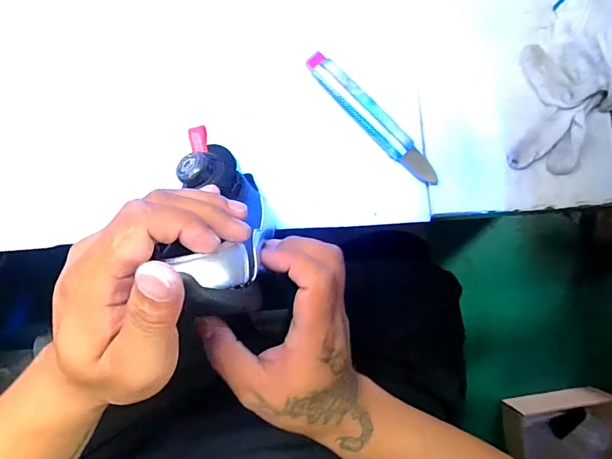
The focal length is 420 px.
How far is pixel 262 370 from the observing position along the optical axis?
0.944ft

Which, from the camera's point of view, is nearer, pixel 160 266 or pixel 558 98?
pixel 160 266

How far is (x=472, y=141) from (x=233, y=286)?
11.71 inches

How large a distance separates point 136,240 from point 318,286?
0.114 metres

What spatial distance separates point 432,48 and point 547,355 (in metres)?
0.994

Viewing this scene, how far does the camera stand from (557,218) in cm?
113.1

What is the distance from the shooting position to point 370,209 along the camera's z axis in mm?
412

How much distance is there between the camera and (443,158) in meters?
0.416

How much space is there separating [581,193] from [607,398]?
100.8 cm

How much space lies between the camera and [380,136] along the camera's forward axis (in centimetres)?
39.5

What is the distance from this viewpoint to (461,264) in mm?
1144

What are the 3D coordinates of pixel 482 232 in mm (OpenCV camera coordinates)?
(470, 9, 1140)

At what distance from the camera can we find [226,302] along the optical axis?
230 millimetres

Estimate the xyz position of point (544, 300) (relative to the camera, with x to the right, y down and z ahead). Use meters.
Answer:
(0.625, 0.189, 1.129)

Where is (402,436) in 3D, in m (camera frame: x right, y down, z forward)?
(0.071, 0.156, 0.320)

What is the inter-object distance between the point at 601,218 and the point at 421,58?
3.207 feet

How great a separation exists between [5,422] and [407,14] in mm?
471

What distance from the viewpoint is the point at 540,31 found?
1.419 feet

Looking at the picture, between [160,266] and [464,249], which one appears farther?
[464,249]

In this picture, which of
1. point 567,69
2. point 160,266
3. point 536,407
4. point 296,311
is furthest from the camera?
point 536,407

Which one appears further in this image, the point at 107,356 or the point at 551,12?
the point at 551,12

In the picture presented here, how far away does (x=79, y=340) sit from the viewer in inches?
7.94

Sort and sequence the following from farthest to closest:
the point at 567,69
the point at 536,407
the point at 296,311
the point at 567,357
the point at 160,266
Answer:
1. the point at 536,407
2. the point at 567,357
3. the point at 567,69
4. the point at 296,311
5. the point at 160,266
